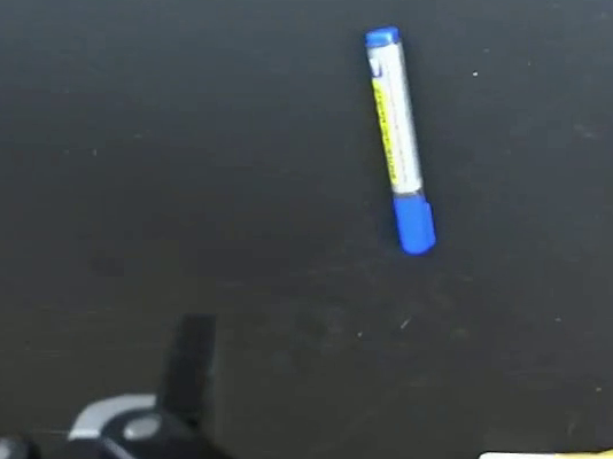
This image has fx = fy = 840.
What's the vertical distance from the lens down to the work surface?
468 millimeters.

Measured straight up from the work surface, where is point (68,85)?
0 millimeters.

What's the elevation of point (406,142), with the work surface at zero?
17 millimeters.

